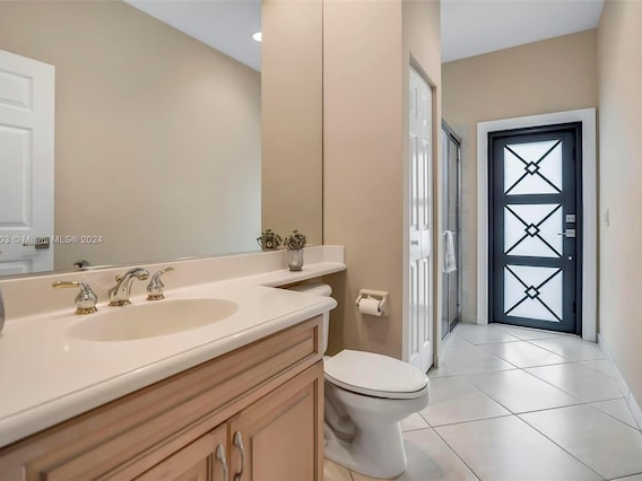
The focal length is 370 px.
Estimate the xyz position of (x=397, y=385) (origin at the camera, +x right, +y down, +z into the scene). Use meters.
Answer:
(0.30, 0.56, 1.43)

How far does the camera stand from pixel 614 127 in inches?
100

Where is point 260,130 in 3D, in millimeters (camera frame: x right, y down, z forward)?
(-303, -552, 1845)

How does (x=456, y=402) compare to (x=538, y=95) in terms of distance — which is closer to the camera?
(x=456, y=402)

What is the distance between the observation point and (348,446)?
5.44 feet

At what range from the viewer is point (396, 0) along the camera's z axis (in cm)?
192

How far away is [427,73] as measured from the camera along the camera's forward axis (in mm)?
2372

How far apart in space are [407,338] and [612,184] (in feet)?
6.39

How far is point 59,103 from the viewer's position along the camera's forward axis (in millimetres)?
1052

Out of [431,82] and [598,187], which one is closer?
[431,82]

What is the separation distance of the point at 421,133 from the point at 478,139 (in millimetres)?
1717

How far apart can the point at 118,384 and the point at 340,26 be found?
2133 mm

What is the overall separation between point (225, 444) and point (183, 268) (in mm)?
736

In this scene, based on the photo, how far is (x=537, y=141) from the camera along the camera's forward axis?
3570mm

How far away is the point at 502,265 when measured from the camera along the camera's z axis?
3.79 m

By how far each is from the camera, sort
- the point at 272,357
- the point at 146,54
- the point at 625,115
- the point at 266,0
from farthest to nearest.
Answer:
the point at 625,115 → the point at 266,0 → the point at 146,54 → the point at 272,357

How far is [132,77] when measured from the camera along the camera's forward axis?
124 centimetres

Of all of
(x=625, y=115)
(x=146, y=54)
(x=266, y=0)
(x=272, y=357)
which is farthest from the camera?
(x=625, y=115)

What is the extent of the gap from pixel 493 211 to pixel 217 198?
3117 mm

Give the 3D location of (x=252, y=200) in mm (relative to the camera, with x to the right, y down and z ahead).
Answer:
(-334, -195, 1794)

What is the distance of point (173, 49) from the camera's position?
138cm

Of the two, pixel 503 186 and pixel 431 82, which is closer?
pixel 431 82

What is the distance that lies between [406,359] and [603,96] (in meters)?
2.74
